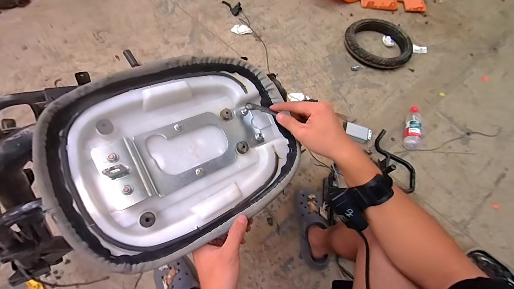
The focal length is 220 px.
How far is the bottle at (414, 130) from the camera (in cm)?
100.9
